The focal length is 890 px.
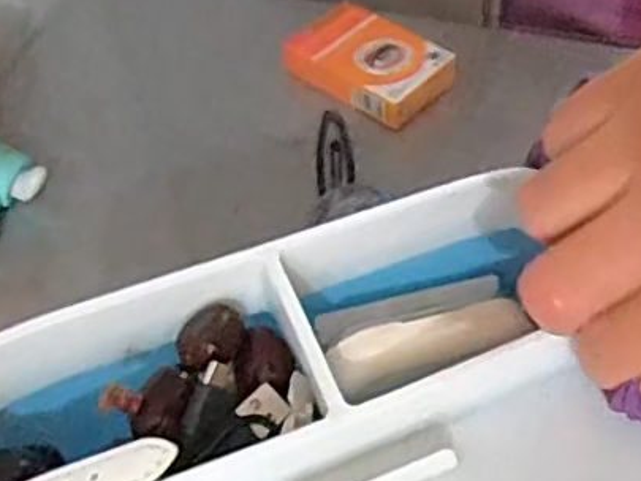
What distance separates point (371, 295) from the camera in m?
0.31

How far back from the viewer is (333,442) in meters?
0.24

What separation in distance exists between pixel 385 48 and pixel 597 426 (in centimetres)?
31.2

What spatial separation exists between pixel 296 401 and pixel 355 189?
0.531 feet

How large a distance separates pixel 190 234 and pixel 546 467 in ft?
0.98

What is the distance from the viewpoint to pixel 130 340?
0.28 metres

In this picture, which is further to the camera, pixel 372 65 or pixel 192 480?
pixel 372 65

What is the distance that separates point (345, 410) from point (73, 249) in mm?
284

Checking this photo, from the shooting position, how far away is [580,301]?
0.698 feet

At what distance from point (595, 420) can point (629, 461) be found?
0.01m

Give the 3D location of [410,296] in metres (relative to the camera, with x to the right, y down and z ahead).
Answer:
(0.032, 0.020, 0.309)

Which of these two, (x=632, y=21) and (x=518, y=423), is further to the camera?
(x=632, y=21)

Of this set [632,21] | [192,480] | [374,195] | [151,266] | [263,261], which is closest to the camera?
[192,480]

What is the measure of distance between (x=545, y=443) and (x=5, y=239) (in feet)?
1.05

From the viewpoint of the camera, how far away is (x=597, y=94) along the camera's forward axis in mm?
227

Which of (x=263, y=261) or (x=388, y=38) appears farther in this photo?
(x=388, y=38)

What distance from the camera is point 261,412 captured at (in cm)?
26.2

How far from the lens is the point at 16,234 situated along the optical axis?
0.48m

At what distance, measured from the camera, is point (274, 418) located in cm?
26.3

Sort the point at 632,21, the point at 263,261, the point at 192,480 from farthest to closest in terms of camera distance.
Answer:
the point at 632,21 → the point at 263,261 → the point at 192,480

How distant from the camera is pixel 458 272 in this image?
318mm

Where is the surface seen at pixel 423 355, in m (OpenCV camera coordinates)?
(0.032, 0.036, 0.276)

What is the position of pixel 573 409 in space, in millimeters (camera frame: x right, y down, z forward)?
(73, 49, 252)
